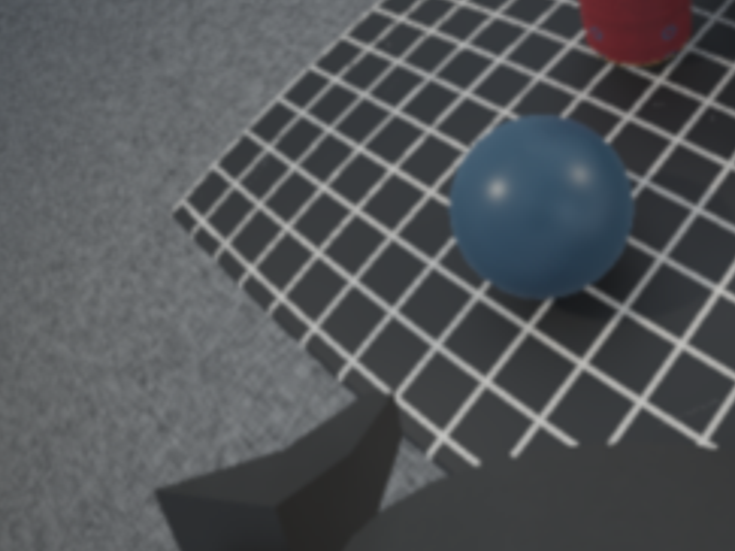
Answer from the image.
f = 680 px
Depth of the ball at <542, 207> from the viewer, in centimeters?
20.4 cm
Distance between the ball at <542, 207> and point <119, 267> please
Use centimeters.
141.4 cm
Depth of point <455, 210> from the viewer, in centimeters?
22.9 cm
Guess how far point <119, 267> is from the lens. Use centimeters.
147.5 cm
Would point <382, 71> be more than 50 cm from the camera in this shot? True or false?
false
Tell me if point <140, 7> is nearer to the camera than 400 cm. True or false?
true
